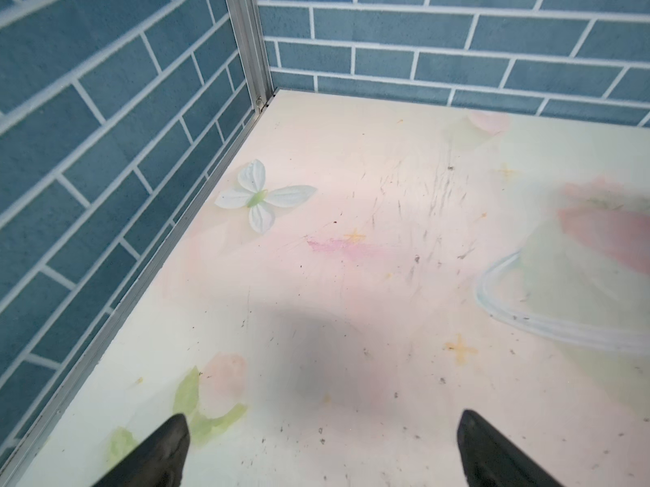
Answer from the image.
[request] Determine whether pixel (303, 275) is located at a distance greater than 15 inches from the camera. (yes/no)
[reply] no
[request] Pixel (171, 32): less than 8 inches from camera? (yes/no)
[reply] no
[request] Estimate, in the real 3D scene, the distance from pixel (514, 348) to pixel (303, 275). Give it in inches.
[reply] Best guess: 7.4 inches.
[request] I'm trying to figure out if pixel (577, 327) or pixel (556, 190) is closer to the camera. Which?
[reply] Pixel (577, 327) is closer to the camera.
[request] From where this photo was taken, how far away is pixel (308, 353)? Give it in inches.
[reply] Around 8.7 inches.
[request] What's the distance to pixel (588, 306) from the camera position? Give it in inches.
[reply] I'd say 9.2 inches.
